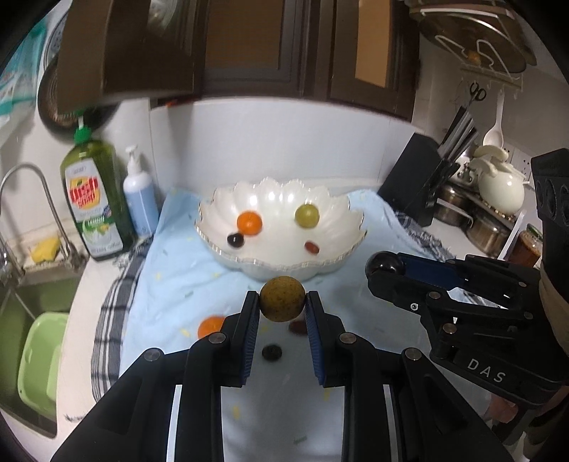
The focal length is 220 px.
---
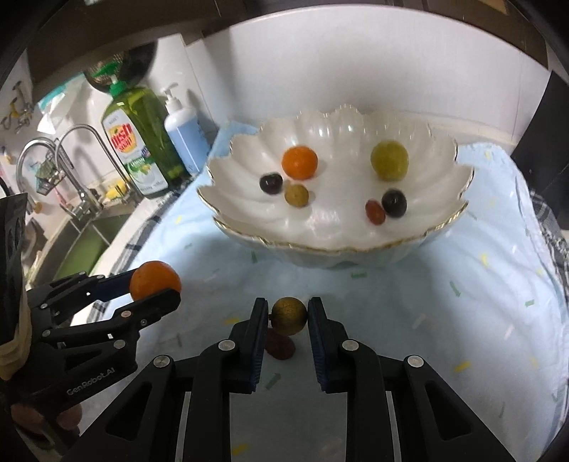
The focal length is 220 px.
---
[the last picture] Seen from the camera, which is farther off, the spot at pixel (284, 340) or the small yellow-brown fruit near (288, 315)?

spot at pixel (284, 340)

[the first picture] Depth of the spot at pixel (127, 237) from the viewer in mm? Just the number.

343

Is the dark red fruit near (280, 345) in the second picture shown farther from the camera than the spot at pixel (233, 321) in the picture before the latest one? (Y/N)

Y

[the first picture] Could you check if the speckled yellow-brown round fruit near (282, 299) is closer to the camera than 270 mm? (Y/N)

Y

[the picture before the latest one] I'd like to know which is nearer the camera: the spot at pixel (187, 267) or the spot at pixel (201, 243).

spot at pixel (187, 267)

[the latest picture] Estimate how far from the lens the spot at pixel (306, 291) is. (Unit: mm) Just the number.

181

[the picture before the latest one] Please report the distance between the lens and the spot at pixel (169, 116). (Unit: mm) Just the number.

326

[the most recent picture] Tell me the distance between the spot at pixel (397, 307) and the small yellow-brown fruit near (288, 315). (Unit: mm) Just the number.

95

